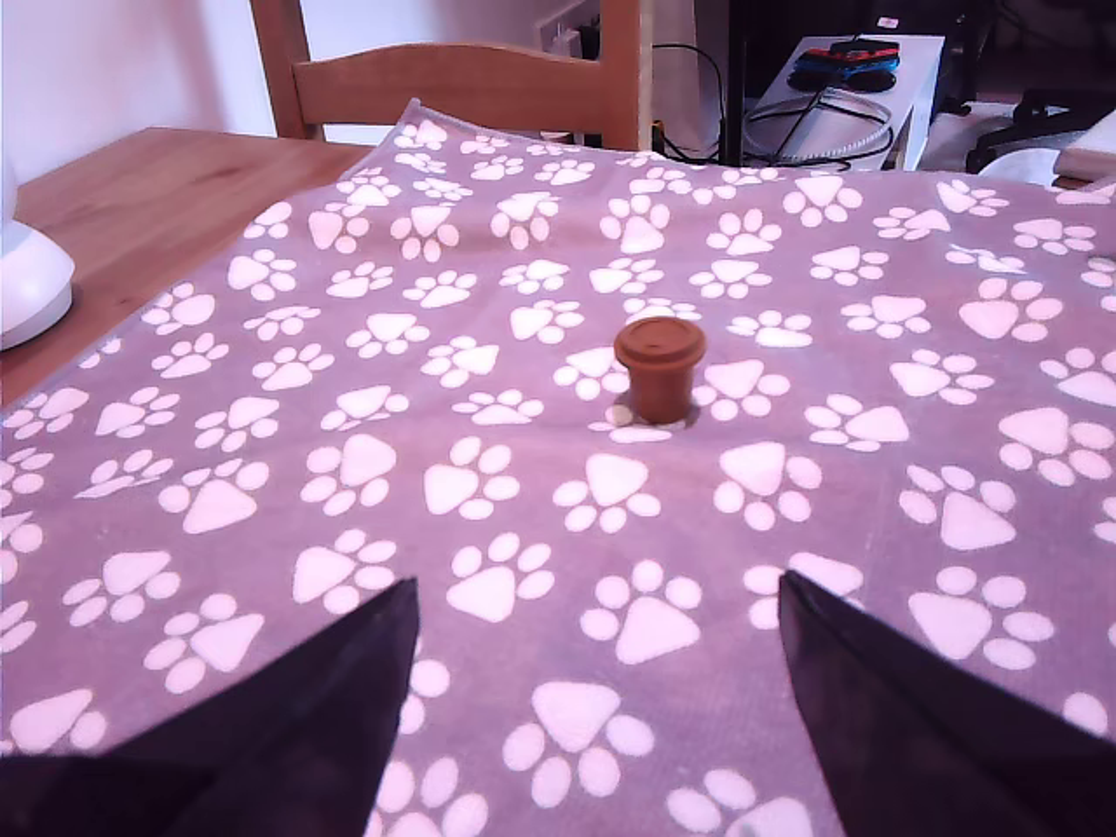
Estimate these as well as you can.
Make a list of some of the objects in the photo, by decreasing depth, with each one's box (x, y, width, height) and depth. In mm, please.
- wooden chair: [251, 0, 399, 150]; 592 mm
- paw print blanket: [0, 105, 1116, 732]; 288 mm

